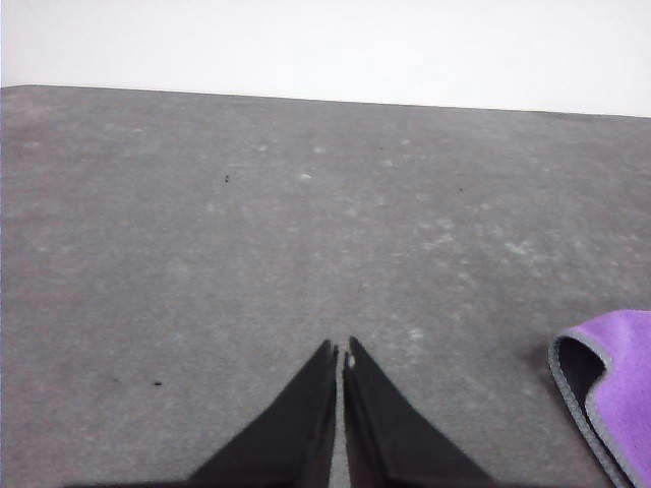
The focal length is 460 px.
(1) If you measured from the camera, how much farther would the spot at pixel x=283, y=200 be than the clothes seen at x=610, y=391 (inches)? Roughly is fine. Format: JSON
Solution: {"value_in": 8}
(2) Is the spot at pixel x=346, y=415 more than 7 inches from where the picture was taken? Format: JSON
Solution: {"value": false}
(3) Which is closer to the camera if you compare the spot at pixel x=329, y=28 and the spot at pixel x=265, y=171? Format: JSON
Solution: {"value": "spot at pixel x=265, y=171"}
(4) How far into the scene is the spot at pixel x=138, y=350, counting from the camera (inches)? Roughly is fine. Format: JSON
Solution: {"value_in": 11}
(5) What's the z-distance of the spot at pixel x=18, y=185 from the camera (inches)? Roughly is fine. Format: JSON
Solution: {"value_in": 16}
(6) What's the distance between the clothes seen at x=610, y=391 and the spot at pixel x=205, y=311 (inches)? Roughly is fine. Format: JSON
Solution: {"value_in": 9}
